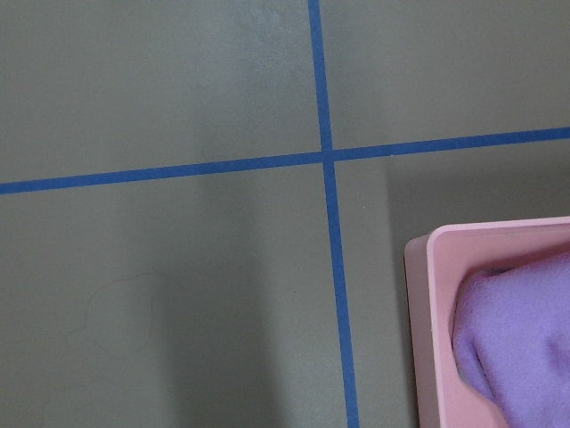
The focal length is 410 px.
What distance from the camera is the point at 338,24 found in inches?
14.76

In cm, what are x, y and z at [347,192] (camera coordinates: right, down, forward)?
(5.5, -1.8, 36.6)

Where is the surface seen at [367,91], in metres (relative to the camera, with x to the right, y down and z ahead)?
(0.073, -0.109, 0.370)

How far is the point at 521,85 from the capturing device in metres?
0.364

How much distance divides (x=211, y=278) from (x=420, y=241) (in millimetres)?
182

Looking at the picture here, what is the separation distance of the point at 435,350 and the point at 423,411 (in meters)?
0.095

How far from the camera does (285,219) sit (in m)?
0.367

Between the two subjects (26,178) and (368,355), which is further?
(26,178)

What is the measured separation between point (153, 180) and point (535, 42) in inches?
14.35

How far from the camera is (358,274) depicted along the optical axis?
1.187ft

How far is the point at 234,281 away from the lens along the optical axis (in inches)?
14.44

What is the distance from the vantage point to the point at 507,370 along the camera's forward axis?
0.320m

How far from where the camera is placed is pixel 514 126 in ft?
1.189

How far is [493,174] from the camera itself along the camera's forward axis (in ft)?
1.184

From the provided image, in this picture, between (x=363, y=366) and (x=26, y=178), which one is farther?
(x=26, y=178)

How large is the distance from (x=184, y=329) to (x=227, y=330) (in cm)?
3.8

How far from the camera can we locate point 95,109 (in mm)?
381

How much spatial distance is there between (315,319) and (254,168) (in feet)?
0.476

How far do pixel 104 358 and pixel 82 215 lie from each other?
0.130 metres

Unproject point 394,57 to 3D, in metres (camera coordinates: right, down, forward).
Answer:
(0.098, -0.140, 0.371)
